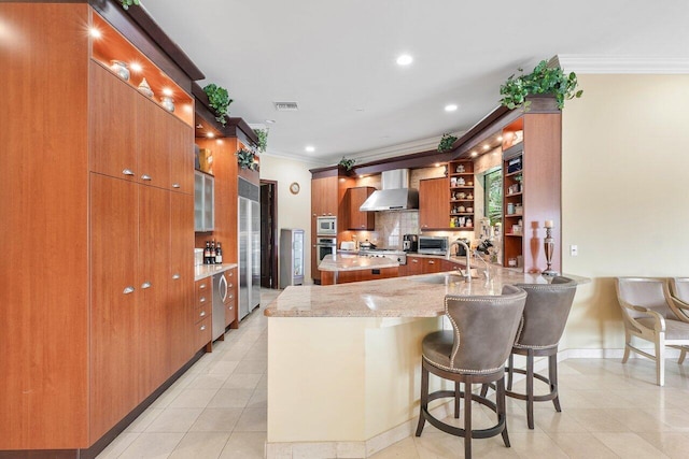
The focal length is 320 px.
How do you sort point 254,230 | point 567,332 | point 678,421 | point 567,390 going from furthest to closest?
1. point 254,230
2. point 567,332
3. point 567,390
4. point 678,421

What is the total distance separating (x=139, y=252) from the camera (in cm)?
223

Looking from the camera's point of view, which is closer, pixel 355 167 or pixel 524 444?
pixel 524 444

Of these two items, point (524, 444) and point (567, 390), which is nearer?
point (524, 444)

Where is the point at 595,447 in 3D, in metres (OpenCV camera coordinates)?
(1.51, 1.31, 1.94)

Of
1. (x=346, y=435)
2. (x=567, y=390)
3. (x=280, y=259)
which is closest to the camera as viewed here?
(x=346, y=435)

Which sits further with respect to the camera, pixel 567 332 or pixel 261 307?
pixel 261 307

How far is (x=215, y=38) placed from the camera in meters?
2.85

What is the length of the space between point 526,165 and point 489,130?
0.96m

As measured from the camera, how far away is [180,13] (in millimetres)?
2500

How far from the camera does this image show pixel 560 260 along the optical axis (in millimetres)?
3334

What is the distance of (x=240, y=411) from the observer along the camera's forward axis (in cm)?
236

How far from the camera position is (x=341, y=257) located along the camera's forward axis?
5184 millimetres

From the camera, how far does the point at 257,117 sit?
492 centimetres

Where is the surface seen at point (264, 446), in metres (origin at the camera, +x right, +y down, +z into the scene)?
(-0.48, 1.29, 1.92)

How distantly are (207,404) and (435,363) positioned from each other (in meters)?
1.76

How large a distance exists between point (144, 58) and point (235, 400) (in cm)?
263

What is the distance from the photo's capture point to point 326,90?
3.97 m

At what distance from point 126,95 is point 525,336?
306cm

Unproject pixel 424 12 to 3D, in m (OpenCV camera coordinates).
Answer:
(0.62, -1.67, 2.49)

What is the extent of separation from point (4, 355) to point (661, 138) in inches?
215

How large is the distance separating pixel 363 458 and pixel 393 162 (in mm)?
5468

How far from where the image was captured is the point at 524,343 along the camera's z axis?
2.17m
